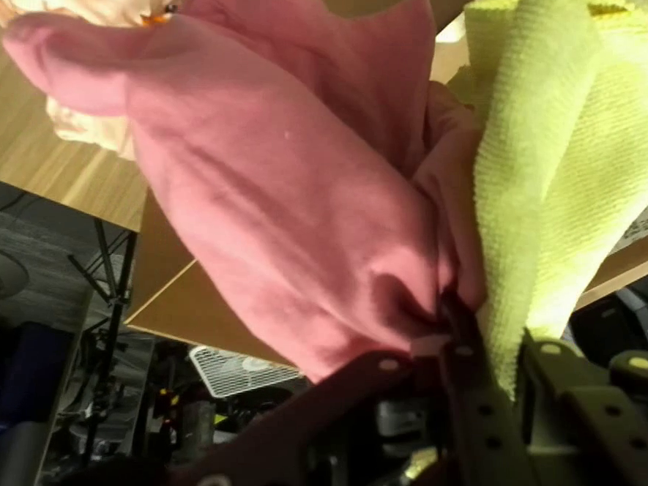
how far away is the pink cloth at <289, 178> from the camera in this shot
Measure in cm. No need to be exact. The camera is 15 centimeters from the pink cloth at <289, 178>.
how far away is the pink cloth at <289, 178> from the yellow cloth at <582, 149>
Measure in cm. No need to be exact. roughly 8 centimeters
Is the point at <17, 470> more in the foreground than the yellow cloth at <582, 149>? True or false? False
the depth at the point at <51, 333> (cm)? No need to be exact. The point at <51, 333> sits about 230 centimeters away.
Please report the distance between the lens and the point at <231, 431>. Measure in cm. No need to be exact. It's 301 centimeters away.
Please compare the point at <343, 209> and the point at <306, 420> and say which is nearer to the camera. The point at <306, 420>.
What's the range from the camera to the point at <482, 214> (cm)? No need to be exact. That's 13 centimeters.
